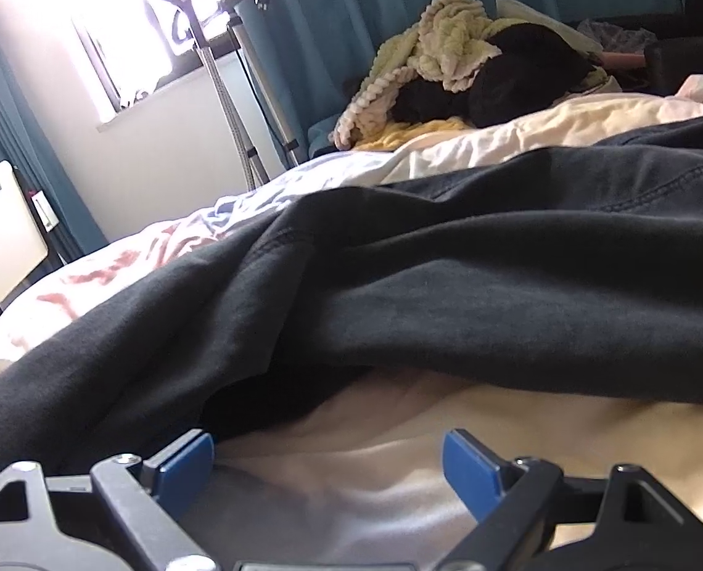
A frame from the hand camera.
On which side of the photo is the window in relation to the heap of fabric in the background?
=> The window is to the left of the heap of fabric.
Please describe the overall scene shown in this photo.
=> A dark garment lies across rumpled, pale multicoloured bedding, with two blue-padded gripper fingers visible at the bottom edge. Behind it are a heap of fabric items, metal stand legs and teal curtains. Bright light enters through a window at the upper left.
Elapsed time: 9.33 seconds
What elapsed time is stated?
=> The stated elapsed time is 9.33 seconds.
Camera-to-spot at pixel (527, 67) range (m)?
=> Approx. 0.964m
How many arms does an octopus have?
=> An octopus has eight arms.
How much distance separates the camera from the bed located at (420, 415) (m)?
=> Approx. 0.227m
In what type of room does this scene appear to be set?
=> A bedroom.
